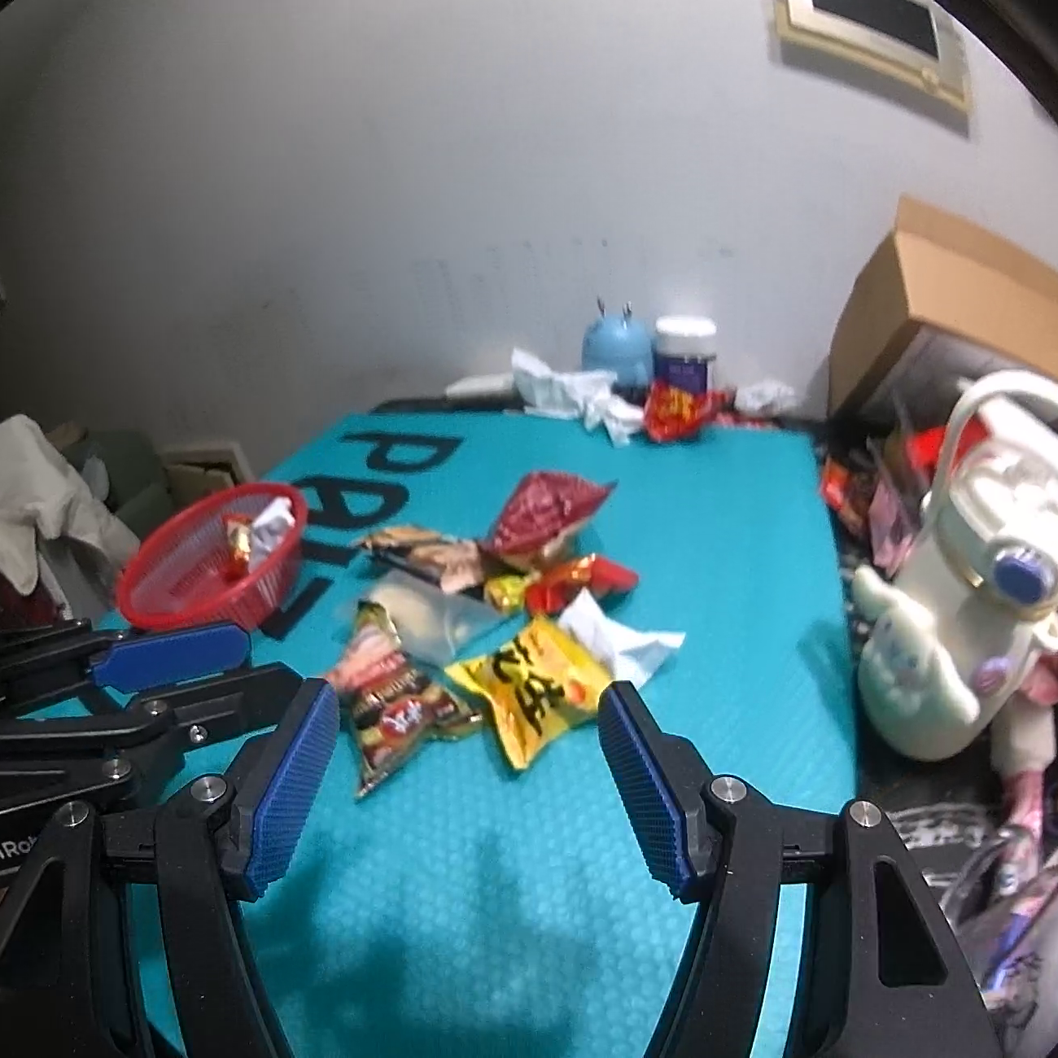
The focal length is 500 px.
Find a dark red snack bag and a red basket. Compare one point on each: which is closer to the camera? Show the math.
Dark red snack bag: pixel (549, 504), depth ≈ 32.2 cm
Red basket: pixel (174, 582), depth ≈ 42.2 cm
Comparison: 32.2 < 42.2
Answer: dark red snack bag
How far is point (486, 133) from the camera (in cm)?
42.8
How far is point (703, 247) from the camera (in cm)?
42.5
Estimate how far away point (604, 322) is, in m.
0.487
